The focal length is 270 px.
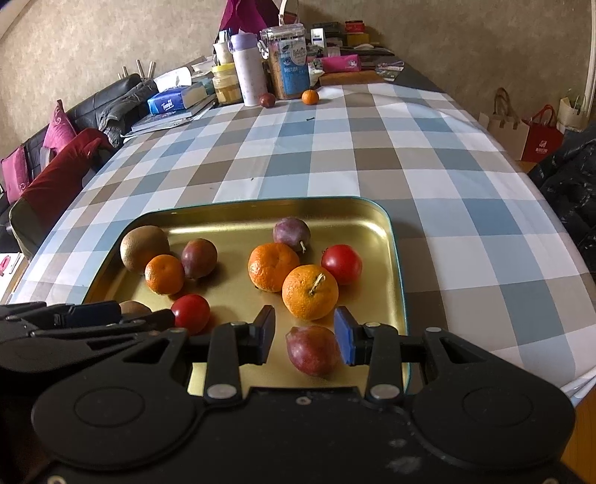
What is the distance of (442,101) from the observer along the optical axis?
530 mm

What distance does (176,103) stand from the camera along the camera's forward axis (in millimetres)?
645

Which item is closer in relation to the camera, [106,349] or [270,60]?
[106,349]

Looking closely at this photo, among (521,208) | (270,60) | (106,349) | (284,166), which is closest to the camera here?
(106,349)

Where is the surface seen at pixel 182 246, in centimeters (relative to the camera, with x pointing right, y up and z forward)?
(-13.9, -0.3, 29.5)

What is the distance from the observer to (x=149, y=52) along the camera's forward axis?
135.8cm

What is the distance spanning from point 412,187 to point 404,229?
0.078 metres

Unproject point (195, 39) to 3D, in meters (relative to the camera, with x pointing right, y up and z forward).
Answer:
(-0.705, 1.320, 1.325)

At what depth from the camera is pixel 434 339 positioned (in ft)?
0.259

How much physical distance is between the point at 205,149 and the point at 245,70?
24.2cm

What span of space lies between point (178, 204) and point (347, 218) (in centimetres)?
24.0

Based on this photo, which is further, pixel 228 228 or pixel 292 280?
pixel 228 228

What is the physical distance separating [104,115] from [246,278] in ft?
3.196

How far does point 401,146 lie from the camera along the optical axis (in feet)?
1.288

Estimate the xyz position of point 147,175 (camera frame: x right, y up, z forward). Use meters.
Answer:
(-0.294, 0.128, 0.449)

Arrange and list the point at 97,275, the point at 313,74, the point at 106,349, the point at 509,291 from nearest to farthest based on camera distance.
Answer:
the point at 106,349
the point at 509,291
the point at 97,275
the point at 313,74

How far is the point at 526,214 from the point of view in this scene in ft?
0.868

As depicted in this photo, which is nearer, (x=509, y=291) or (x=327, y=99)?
(x=509, y=291)

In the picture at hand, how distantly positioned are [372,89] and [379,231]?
47.5 cm

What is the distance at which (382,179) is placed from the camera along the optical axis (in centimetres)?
33.9

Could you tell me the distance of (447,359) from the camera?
6.5cm

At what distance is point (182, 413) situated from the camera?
1.79 inches

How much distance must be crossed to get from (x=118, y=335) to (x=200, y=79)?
964 millimetres
